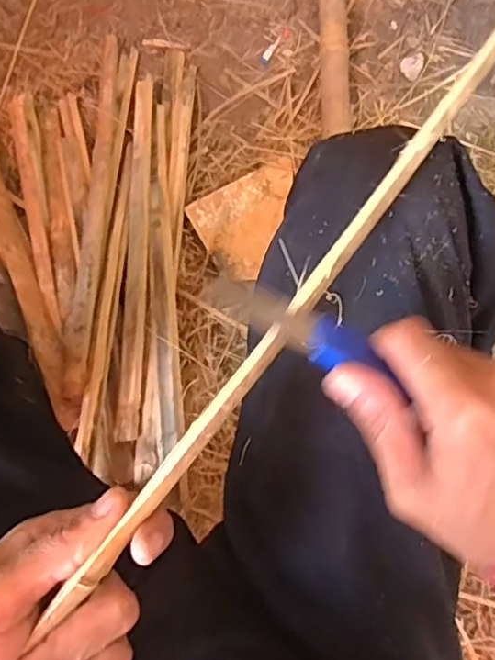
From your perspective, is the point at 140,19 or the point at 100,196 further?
the point at 140,19

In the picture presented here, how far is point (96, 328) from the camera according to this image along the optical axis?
692 mm

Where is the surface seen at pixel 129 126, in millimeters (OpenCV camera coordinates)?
(-159, -276, 775)

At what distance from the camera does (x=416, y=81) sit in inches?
30.41

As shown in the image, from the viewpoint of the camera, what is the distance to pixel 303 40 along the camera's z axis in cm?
79.6

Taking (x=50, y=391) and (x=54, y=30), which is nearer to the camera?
(x=50, y=391)

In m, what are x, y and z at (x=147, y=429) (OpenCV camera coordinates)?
(-0.112, 0.109, 0.689)

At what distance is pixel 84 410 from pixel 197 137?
0.38 metres

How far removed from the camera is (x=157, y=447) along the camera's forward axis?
0.68 m

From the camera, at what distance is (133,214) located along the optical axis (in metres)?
0.74

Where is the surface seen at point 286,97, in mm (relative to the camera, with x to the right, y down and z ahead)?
(53, -325, 784)

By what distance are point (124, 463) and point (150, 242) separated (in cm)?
26.1

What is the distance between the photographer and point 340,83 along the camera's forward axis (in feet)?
2.43

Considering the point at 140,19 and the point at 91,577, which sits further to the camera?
the point at 140,19

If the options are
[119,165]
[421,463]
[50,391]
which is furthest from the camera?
[119,165]

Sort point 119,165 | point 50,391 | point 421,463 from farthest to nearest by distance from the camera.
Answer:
point 119,165, point 50,391, point 421,463

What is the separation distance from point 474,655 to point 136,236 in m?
0.63

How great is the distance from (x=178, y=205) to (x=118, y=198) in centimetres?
7.6

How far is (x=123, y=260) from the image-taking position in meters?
0.73

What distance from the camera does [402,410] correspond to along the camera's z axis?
0.25m

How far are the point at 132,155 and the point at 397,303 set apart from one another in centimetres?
54.6

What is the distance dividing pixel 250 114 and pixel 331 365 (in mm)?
619

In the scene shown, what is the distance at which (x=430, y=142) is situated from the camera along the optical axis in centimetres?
29.2
